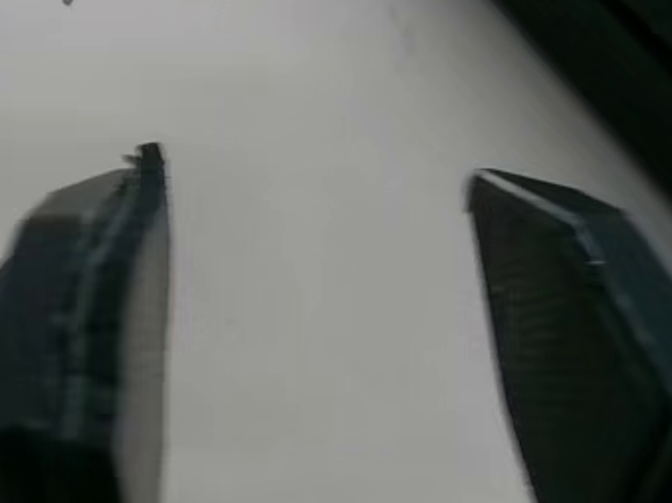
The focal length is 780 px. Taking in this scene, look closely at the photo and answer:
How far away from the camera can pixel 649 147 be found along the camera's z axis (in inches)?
6.94

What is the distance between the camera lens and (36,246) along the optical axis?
6.6cm

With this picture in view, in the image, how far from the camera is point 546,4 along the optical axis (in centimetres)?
18.7

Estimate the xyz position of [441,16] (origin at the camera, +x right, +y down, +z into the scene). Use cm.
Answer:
(2.5, -5.7, 19.0)

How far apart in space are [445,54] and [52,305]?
0.14m

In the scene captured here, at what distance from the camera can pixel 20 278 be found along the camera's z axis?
6.3cm

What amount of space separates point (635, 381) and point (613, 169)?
122mm

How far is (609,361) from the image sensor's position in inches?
2.55

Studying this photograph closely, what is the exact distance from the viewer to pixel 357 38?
0.18 m

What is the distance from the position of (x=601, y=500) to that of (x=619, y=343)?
0.01 meters

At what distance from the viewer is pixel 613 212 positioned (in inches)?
3.04

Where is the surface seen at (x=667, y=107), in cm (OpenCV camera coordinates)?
(6.9, -3.0, 17.0)

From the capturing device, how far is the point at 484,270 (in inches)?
3.65

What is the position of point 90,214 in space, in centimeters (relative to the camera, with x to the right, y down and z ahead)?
(-2.3, -0.3, 7.0)

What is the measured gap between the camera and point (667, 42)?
167mm
